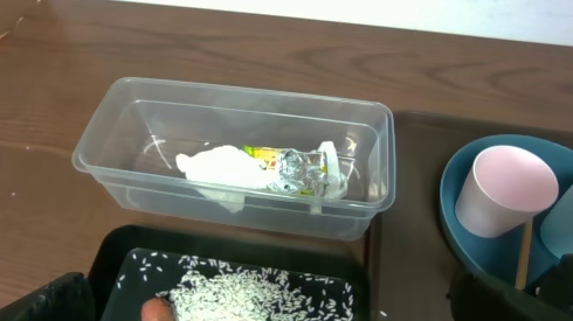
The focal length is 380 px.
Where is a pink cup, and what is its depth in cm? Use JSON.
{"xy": [509, 190], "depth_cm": 36.4}
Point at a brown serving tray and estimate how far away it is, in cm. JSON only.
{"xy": [413, 265], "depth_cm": 40.1}
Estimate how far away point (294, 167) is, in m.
0.43
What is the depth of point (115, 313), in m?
0.38
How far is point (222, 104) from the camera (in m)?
0.45
